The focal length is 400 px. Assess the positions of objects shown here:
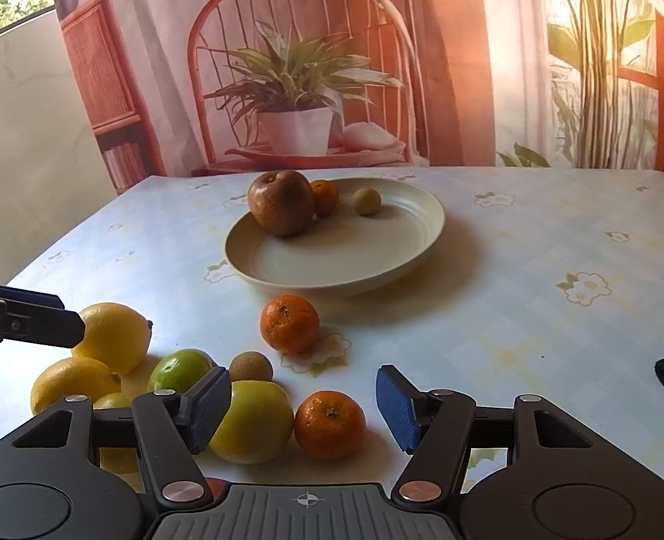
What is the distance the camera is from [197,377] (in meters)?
0.208

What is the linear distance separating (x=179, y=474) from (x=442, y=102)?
2.020 ft

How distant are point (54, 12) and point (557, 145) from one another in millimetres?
1206

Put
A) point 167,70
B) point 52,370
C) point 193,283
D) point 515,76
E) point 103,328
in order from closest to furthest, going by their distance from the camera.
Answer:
point 52,370 → point 103,328 → point 193,283 → point 515,76 → point 167,70

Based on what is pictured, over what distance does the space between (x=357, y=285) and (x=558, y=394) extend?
5.88 inches

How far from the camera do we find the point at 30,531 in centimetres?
3.5

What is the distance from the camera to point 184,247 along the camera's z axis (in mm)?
421

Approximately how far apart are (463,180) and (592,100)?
284 mm

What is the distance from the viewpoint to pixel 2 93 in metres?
0.725

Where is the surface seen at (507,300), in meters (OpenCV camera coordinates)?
(0.126, 0.021, 0.269)

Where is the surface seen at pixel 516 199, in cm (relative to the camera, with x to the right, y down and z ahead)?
(19.7, -7.5, 39.5)

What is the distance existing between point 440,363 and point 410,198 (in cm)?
19.8

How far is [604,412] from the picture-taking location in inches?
6.90

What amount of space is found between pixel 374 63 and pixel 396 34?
2.37 inches

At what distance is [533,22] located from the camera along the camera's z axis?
44.5 centimetres

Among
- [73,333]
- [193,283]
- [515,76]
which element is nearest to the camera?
[73,333]

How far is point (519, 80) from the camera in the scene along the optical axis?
19.88 inches

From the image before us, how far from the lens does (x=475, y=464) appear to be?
0.169 m

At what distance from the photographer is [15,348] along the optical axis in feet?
1.021

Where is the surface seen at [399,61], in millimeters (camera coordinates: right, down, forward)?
(105, -310, 540)

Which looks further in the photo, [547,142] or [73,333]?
[547,142]

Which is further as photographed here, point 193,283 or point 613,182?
point 613,182

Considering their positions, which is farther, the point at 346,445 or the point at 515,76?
the point at 515,76
